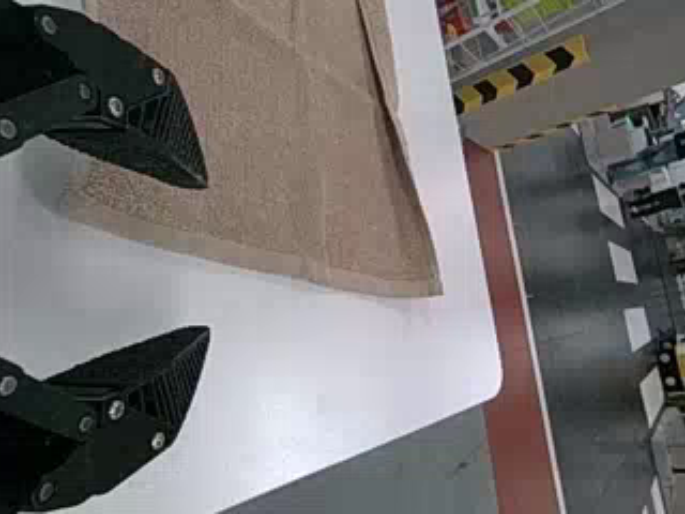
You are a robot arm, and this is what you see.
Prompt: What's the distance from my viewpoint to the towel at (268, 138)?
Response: 352 mm

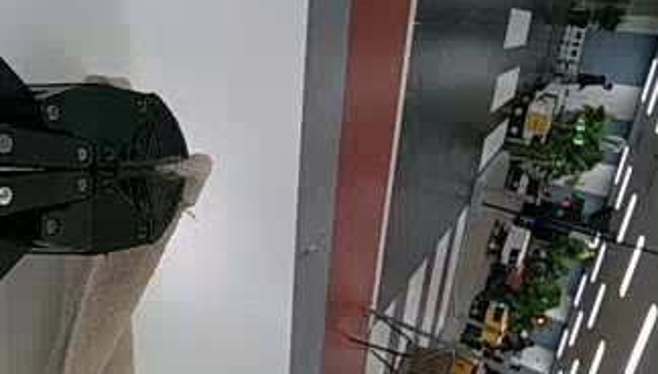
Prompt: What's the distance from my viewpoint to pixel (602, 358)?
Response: 8173 mm

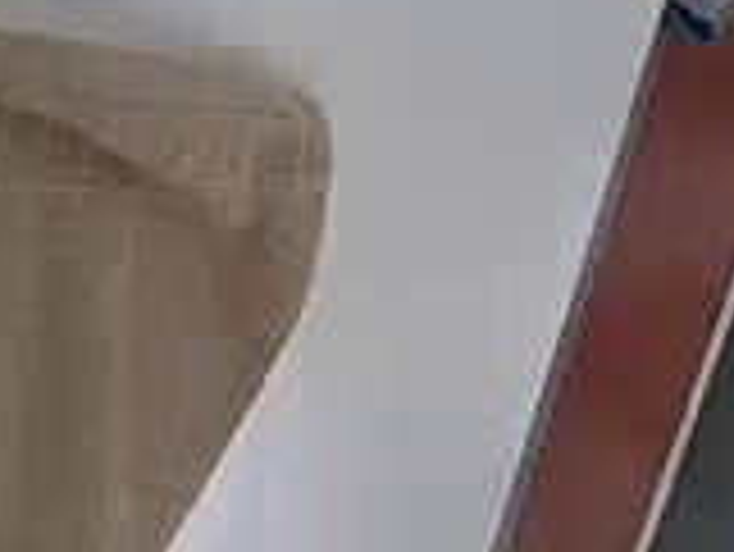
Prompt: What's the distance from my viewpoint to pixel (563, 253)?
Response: 583 mm

